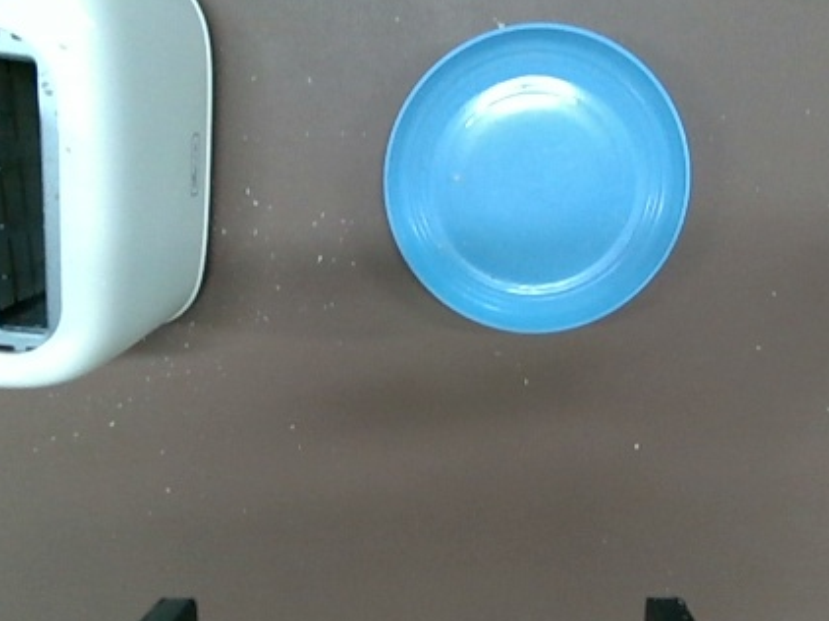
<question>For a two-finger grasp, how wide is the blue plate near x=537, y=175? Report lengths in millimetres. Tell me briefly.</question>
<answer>In reality, the blue plate near x=537, y=175 is 201mm wide.</answer>
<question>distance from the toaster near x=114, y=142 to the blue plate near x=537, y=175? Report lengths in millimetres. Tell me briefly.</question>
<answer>The straight-line distance between the toaster near x=114, y=142 and the blue plate near x=537, y=175 is 262mm.</answer>
